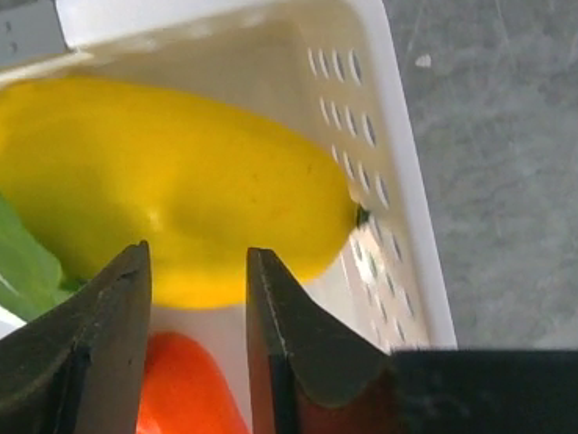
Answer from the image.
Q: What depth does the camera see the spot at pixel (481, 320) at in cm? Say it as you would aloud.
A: twenty-five centimetres
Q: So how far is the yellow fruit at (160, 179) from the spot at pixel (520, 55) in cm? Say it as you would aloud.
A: thirteen centimetres
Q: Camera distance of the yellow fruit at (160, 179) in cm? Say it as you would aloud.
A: sixteen centimetres
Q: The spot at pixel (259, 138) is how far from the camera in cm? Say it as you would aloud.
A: seventeen centimetres
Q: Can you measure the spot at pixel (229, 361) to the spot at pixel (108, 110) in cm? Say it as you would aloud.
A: eleven centimetres
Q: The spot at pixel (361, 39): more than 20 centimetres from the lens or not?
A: no
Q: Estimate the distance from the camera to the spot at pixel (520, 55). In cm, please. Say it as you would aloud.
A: twenty-three centimetres
